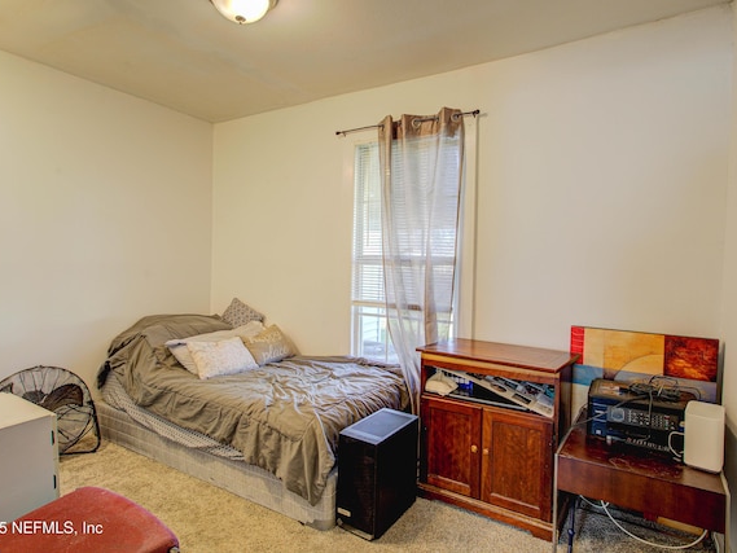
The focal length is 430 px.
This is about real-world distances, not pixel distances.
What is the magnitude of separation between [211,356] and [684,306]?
2.87 metres

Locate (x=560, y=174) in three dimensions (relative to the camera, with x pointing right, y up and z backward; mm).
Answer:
(1144, 611, -2529)

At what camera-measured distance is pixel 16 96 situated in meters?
2.86

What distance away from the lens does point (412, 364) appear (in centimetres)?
291

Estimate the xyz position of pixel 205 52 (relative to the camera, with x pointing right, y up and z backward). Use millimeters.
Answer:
(-1024, 1407, -2692)

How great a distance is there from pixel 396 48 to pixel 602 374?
7.35 feet

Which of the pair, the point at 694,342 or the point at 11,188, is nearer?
the point at 694,342

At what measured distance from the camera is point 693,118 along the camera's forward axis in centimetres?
217

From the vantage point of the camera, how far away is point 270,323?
3815 millimetres

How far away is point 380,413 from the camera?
7.92ft

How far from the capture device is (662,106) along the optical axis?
7.37 feet

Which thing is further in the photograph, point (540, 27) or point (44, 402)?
point (44, 402)

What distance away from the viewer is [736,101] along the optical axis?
2.00m

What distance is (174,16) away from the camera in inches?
89.9

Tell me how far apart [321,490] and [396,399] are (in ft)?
2.73

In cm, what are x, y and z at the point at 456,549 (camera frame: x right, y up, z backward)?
(41, -128, -200)

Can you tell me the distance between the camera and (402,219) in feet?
9.76

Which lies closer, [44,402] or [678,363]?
[678,363]

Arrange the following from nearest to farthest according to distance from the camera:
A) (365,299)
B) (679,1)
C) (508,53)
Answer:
(679,1), (508,53), (365,299)

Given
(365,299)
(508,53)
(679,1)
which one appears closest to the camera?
(679,1)

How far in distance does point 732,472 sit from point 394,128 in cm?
262

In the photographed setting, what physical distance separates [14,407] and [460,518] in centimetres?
226

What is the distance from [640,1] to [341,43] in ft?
5.14
